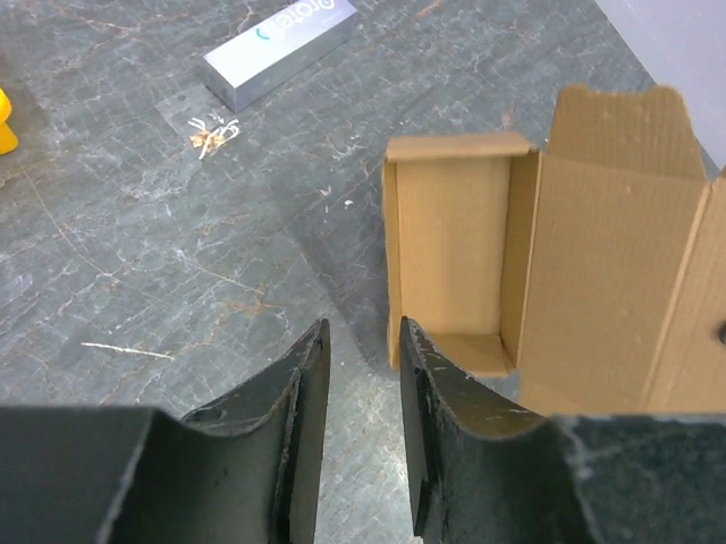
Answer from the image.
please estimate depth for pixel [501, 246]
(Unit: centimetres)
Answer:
Around 33.8 cm.
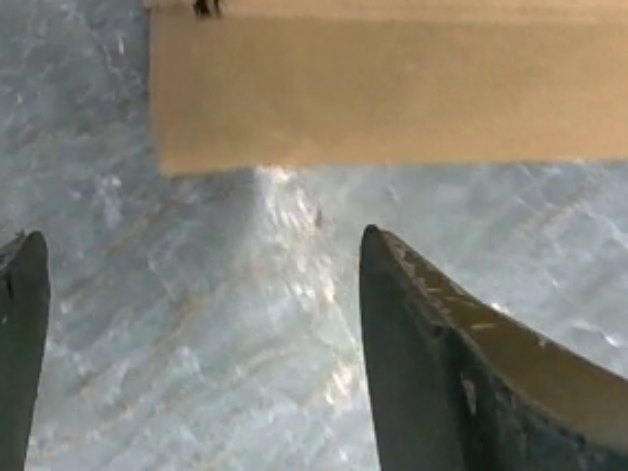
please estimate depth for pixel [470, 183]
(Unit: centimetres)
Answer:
Around 20.0 cm.
